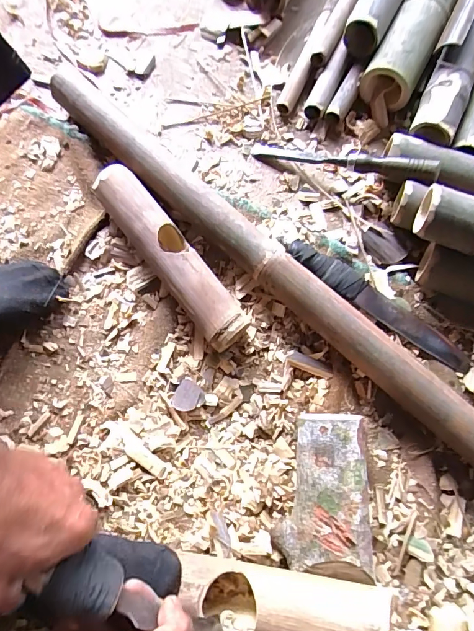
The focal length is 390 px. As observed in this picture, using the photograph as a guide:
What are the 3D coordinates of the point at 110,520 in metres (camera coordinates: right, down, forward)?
(-0.141, 0.229, 0.433)

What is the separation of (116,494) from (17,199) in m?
0.414

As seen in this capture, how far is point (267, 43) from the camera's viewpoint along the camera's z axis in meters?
0.592

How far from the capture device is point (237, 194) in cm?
54.3

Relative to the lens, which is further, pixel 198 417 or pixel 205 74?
pixel 205 74

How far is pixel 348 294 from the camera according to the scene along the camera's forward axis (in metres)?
0.477

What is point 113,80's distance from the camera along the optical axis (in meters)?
0.594

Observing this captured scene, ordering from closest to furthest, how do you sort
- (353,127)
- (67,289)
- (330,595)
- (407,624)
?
1. (330,595)
2. (407,624)
3. (67,289)
4. (353,127)

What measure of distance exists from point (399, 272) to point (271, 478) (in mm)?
297

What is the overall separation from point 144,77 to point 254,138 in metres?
0.198

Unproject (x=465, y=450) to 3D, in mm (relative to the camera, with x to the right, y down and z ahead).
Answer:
(239, 142, 408)

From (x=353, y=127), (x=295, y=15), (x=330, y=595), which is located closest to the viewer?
(x=330, y=595)

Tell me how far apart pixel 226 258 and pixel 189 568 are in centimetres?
34.2

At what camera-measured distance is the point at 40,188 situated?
542 millimetres

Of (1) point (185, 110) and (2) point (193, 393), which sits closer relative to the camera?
(2) point (193, 393)

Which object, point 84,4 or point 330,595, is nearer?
point 330,595

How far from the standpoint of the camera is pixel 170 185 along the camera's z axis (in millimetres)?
488

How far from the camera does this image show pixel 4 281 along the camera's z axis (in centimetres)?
47.9

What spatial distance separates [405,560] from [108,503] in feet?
1.066

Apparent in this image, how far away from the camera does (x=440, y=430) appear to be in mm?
417

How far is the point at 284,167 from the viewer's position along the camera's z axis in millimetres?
547

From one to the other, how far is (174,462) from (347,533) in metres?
0.197

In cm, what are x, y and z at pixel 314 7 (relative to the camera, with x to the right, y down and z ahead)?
(12.2, -48.6, 61.4)
